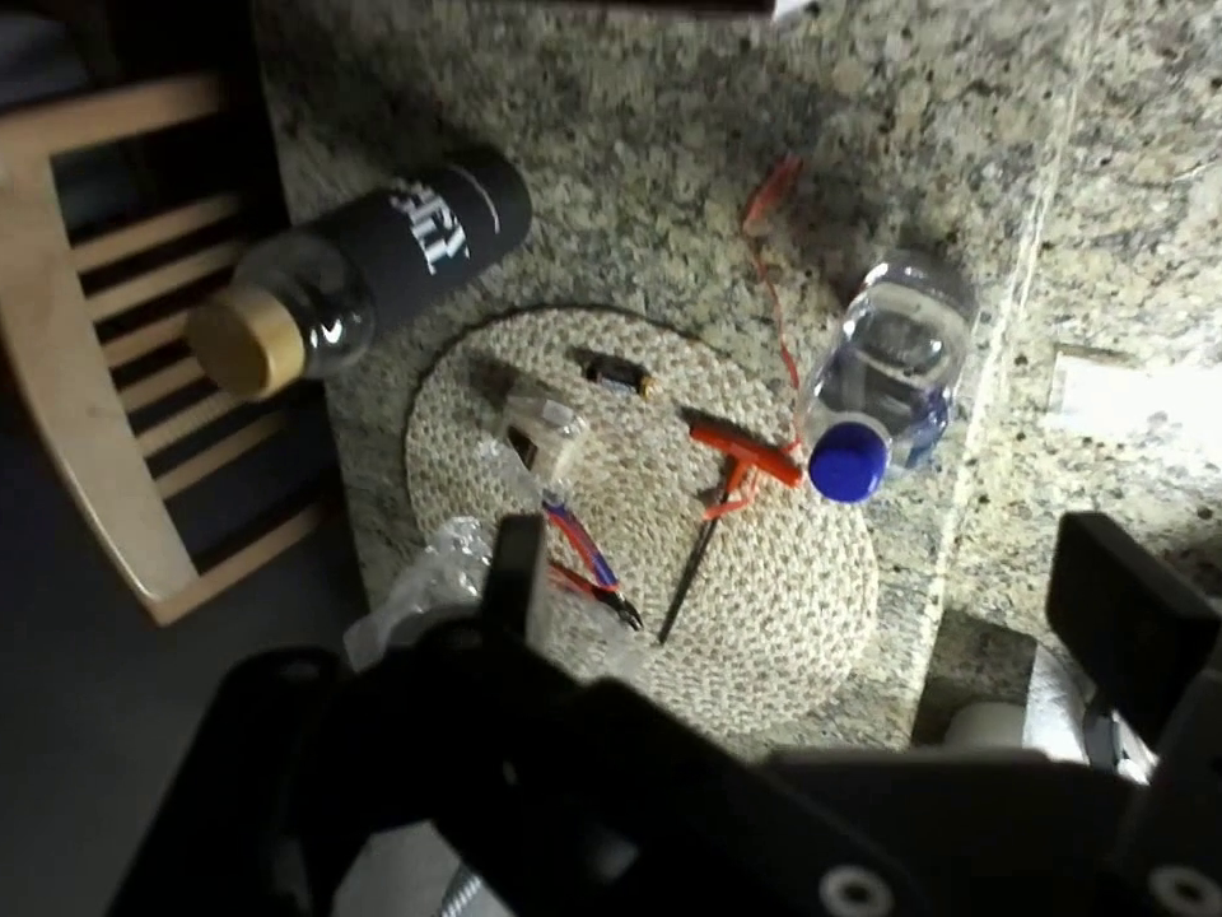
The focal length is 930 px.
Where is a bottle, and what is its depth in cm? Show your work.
Position in the image: (334, 284)
Endpoints: (332, 212), (389, 332)
Size in pixels = √((389 - 332)² + (332 - 212)²) = 133 px
Real size ≈ 6.6 cm
Distance = focal length · real size / size in pixels = 930 · 6.6 / 133 = 46.2 cm
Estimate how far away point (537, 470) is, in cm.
64.1
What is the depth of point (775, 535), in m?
0.638
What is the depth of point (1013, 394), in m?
0.644
